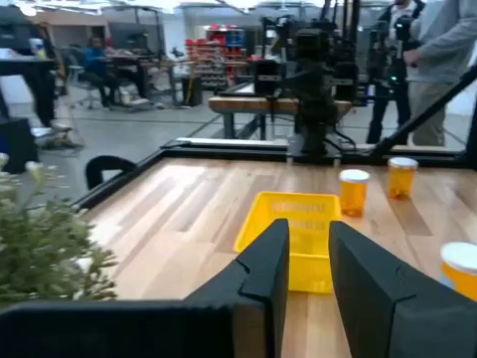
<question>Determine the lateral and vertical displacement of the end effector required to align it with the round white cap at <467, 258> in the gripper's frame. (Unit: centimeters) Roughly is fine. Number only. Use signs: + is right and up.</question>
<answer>[16, -12]</answer>
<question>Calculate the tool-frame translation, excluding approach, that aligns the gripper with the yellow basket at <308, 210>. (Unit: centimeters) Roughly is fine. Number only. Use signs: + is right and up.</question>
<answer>[2, -14]</answer>
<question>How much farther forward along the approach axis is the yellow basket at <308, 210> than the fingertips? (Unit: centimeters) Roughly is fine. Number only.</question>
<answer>32</answer>
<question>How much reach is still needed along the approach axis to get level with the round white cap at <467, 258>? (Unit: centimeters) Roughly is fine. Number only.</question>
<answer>16</answer>
